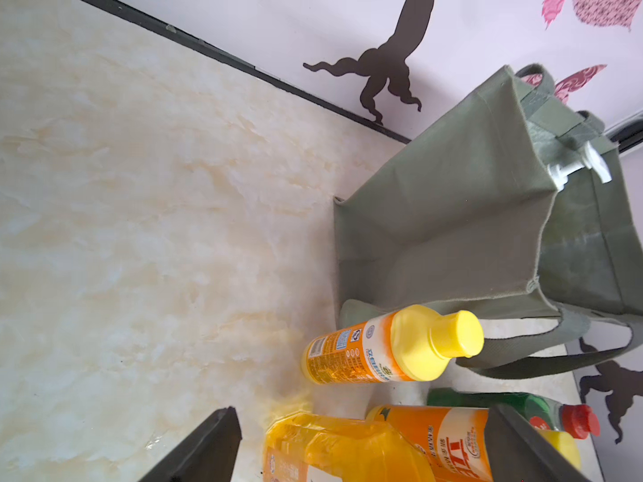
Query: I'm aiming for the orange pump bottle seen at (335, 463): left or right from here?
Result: Left
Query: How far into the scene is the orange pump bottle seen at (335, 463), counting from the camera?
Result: 20.1 cm
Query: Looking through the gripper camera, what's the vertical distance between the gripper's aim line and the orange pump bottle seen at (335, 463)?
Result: Down: 11.8 cm
